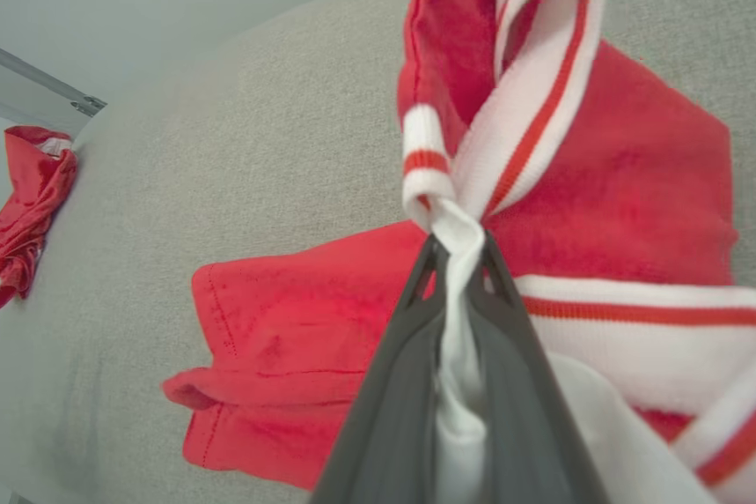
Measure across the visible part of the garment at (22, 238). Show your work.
Physical size ≈ 21.2 cm
Edge pixels: (10, 299), (45, 129)
Size in the image = √((45 − 10)² + (299 − 129)²) = 174 px
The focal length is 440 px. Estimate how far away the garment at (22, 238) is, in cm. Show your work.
Distance from the camera = focal length × physical size ÷ size in the image = 440 × 21.2 ÷ 174 = 53.6 cm
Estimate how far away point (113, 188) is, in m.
0.463
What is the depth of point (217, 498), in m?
0.262
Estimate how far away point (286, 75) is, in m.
0.376
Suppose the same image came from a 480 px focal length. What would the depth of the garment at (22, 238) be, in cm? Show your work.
Distance from the camera = focal length × physical size ÷ size in the image = 480 × 21.2 ÷ 174 = 58.5 cm
